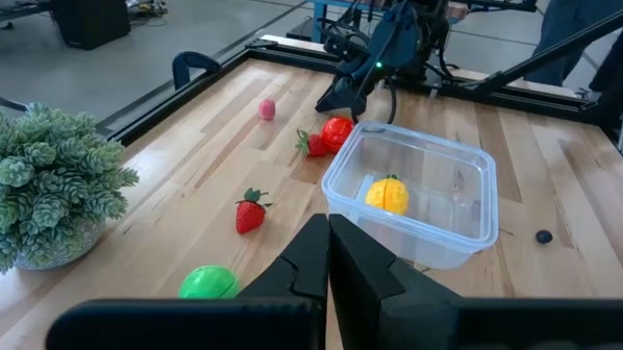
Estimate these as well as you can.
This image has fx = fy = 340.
Which way does the red tomato seen at (338, 127) slide in the picture if it's pulled away from the bushy grey-green plant, right or left? right
In OpenGL-style texture coordinates with v = 0 at the bottom of the image, which has the smaller v, the red tomato seen at (338, 127) or the strawberry seen at (250, 217)? the strawberry
With the picture turned half a revolution, where would the gripper lie relative to the strawberry seen at (250, 217), right or left? left
Is the left half of the image free of the bushy grey-green plant? no
A shout from the camera bounces off each object. Which of the red tomato seen at (338, 127) or the bushy grey-green plant sends its echo back slower? the red tomato
Someone who gets it right says the yellow fruit seen at (387, 197) is on which side of the gripper in the camera view, left or right? right
